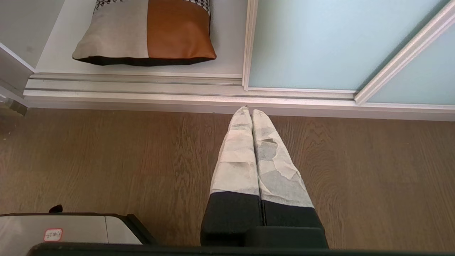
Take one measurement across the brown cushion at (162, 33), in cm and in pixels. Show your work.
True size: about 36.4 cm
Endpoints: (86, 33), (209, 33)
Apparent size = 209 - 86 = 123 px
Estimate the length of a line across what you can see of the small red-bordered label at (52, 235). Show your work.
True size: about 3.3 cm
Endpoints: (44, 235), (62, 235)
Apparent size = 62 - 44 = 18 px
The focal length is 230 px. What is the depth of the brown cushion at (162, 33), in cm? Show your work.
Distance = focal length * true size / apparent size = 230 * 36.4 / 123 = 68.1 cm
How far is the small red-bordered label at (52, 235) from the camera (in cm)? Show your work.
Distance = focal length * true size / apparent size = 230 * 3.3 / 18 = 42.2 cm
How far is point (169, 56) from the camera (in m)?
0.701
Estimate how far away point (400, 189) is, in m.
0.722
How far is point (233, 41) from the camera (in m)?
0.813
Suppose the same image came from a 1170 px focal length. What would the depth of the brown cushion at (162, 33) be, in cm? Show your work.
Distance = focal length * true size / apparent size = 1170 * 36.4 / 123 = 346.2 cm
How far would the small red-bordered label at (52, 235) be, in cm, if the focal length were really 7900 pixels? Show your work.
Distance = focal length * true size / apparent size = 7900 * 3.3 / 18 = 1448.3 cm
